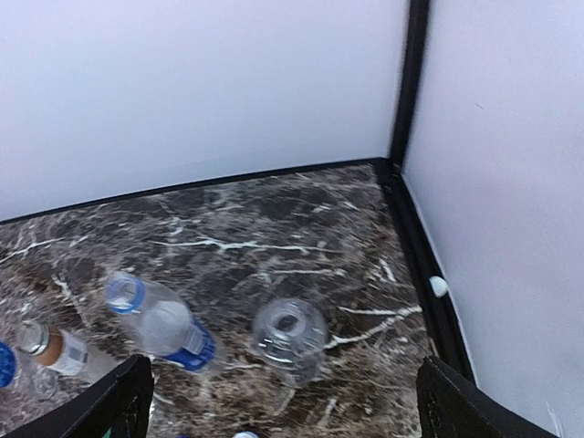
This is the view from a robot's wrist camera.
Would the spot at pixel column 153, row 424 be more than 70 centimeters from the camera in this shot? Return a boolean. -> false
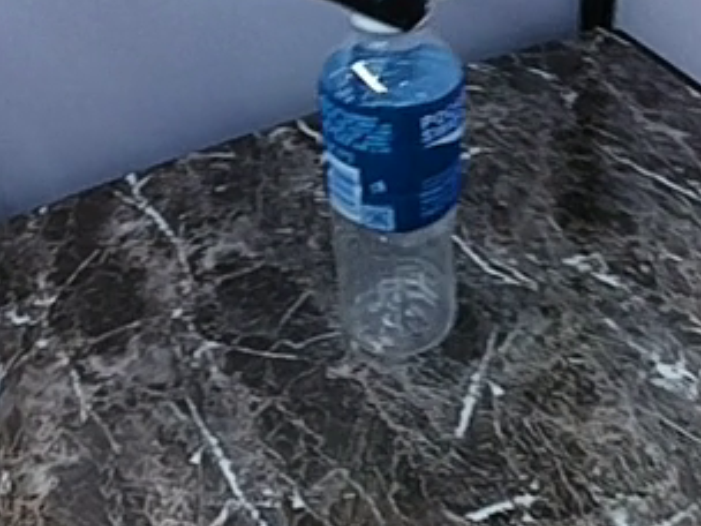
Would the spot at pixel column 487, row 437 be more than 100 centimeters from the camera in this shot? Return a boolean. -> false
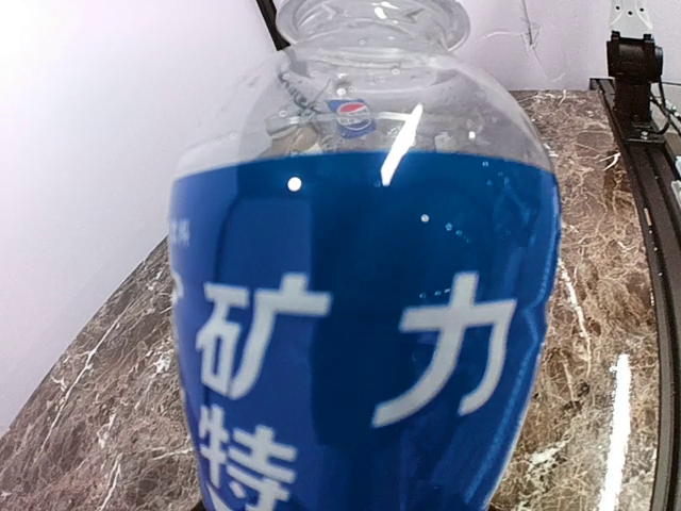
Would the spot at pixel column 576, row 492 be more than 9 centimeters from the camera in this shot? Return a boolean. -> true
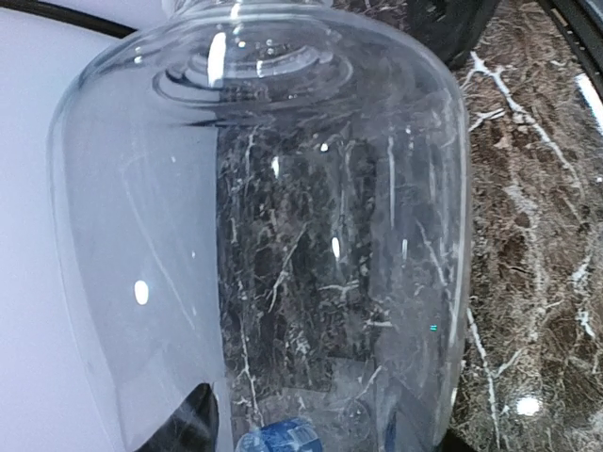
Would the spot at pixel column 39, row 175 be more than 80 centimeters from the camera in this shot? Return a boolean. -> false
